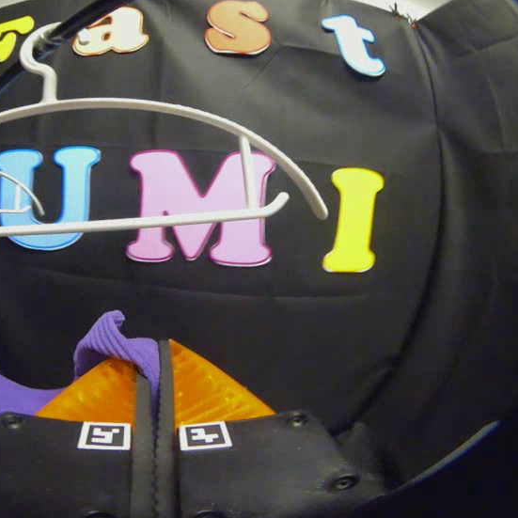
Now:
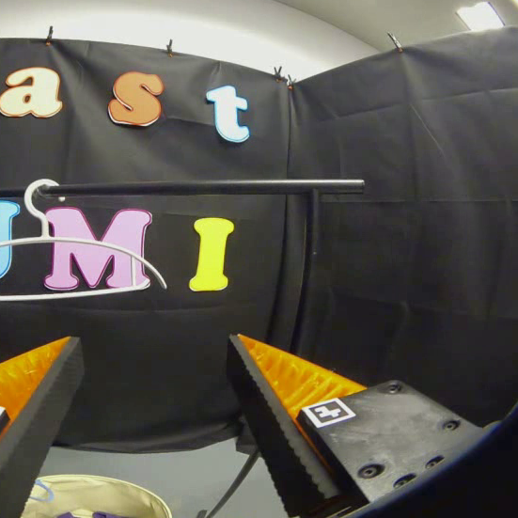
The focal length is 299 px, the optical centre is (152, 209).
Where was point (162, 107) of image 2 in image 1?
[271, 34]
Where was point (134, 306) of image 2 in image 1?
[248, 290]
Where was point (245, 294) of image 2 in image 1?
[391, 280]
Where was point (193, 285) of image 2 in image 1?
[328, 263]
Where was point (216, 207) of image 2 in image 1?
[358, 155]
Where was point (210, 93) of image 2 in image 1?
[326, 21]
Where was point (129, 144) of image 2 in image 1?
[236, 76]
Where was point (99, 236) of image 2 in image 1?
[203, 188]
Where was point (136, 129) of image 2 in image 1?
[243, 58]
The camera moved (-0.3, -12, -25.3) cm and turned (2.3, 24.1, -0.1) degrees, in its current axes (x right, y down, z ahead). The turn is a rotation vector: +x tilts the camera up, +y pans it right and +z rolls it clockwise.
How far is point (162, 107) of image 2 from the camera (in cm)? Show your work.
Match in image 1: (271, 34)
Lens distortion: too large to triangulate
Estimated depth ≈ 103.0 cm
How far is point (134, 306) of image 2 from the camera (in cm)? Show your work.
Match in image 1: (248, 290)
Lens distortion: too large to triangulate
Estimated depth ≈ 92.9 cm
